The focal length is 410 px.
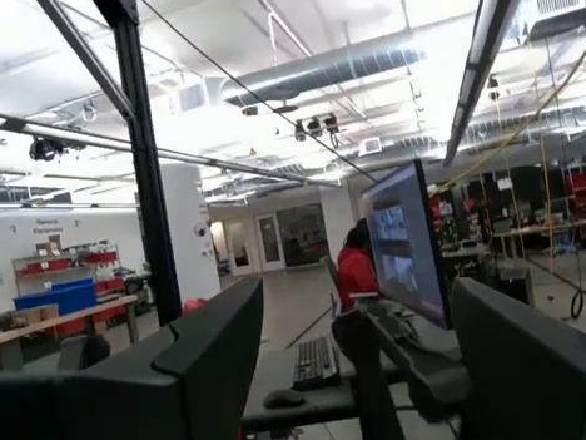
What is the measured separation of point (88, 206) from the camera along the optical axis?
5455 millimetres

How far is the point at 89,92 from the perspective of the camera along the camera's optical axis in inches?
146.82

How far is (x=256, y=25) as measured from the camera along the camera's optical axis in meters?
3.38

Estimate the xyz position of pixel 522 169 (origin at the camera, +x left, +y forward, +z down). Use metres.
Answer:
(-3.115, 5.282, -0.678)

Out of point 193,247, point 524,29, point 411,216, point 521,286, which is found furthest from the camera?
point 193,247

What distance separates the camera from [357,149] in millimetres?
5575

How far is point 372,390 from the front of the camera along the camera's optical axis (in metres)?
0.67

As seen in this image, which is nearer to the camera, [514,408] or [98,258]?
[514,408]

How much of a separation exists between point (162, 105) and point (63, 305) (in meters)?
1.97

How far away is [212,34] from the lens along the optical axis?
3400 millimetres

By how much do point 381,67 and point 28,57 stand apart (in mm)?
2778

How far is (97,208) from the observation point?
5.48 meters

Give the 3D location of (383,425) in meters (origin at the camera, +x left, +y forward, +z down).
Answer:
(-0.151, 0.656, 0.339)

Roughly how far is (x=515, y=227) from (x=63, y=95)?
5399mm

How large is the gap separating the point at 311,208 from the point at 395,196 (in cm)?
443.0

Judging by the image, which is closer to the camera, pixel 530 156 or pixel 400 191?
pixel 400 191

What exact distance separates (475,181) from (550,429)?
5832 millimetres

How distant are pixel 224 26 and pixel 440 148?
3462mm

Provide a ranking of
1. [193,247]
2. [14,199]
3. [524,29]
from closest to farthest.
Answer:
1. [524,29]
2. [193,247]
3. [14,199]

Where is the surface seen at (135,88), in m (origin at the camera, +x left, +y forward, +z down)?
(0.280, 0.746, -0.235)

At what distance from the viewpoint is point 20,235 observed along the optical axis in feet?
16.82

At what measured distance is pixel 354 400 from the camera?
1.13 m

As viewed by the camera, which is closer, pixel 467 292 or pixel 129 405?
pixel 129 405
